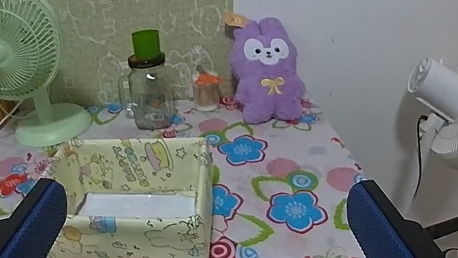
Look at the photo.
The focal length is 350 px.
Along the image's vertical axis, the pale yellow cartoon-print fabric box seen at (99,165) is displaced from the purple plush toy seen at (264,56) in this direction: down.
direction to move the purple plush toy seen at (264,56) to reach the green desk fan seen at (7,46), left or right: left
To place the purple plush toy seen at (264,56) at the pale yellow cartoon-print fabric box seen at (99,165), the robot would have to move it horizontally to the left in the image.
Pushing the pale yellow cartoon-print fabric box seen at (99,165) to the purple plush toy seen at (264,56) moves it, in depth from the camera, farther
